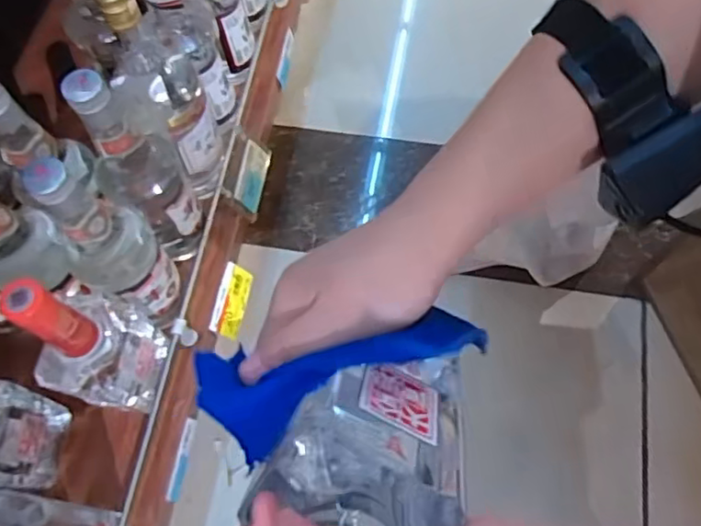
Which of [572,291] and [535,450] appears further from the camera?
[572,291]

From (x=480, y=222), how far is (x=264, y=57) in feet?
2.03

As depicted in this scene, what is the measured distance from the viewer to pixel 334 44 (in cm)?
106.7

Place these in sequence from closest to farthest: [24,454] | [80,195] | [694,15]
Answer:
[694,15]
[80,195]
[24,454]

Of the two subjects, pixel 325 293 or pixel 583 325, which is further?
pixel 583 325

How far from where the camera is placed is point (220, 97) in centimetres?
71.3

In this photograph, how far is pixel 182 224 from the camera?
0.65 meters

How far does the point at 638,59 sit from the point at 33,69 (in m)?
0.82

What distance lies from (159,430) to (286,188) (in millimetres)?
413

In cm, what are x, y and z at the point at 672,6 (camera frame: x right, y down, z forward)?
(14.6, -11.6, 28.0)

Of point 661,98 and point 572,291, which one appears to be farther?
point 572,291

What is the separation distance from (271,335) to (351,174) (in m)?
0.64

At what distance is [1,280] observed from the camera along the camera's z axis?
55.1 centimetres

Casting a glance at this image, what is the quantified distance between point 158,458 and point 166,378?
0.08 meters

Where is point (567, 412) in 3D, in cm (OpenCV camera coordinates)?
(26.8, 18.4, 76.3)

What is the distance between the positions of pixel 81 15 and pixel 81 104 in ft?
0.77

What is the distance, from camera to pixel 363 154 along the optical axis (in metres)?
0.93

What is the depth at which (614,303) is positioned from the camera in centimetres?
82.3

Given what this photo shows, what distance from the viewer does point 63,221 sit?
1.552ft

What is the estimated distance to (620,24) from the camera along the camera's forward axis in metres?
0.28

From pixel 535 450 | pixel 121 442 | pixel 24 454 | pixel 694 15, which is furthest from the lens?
pixel 535 450

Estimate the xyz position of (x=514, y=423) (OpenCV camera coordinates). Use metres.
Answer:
(0.202, 0.198, 0.762)

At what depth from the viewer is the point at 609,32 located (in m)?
0.28
